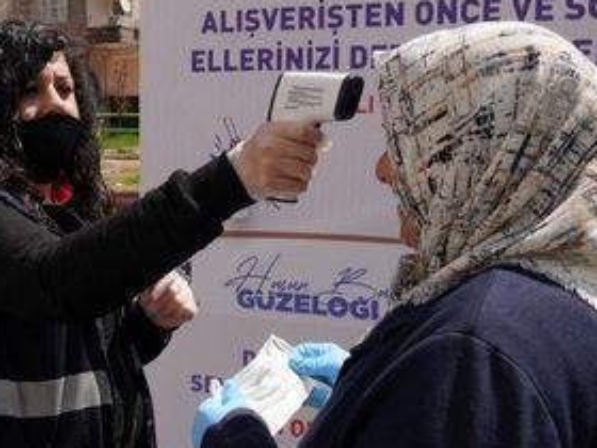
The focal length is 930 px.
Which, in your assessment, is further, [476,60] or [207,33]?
[207,33]

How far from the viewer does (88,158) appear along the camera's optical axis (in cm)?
194

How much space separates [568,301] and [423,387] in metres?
0.20

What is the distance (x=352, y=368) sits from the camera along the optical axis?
1.26 meters

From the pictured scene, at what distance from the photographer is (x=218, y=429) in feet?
4.58

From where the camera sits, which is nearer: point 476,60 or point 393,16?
point 476,60

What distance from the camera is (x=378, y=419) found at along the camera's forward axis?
3.60 feet

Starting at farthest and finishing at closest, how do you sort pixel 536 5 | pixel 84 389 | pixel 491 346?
1. pixel 536 5
2. pixel 84 389
3. pixel 491 346

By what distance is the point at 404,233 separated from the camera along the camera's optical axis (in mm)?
1381

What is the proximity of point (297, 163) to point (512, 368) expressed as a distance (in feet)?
1.71

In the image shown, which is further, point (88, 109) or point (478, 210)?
point (88, 109)

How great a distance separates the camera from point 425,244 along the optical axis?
1.24m

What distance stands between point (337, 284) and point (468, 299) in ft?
7.32

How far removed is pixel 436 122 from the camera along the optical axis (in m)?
1.19

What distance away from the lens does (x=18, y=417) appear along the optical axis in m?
1.62

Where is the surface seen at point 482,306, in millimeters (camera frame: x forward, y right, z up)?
(1087, 203, -91)

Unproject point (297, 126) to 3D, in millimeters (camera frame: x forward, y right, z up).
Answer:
(1445, -3, 150)

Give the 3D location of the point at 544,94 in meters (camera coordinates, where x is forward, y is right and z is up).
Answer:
(1.16, 0.29, 0.15)

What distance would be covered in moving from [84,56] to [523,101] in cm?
112

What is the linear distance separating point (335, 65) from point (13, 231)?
186 cm

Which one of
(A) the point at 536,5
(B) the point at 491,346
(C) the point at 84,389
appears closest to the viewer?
(B) the point at 491,346

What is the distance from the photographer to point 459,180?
118 centimetres

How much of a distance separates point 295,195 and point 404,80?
35cm
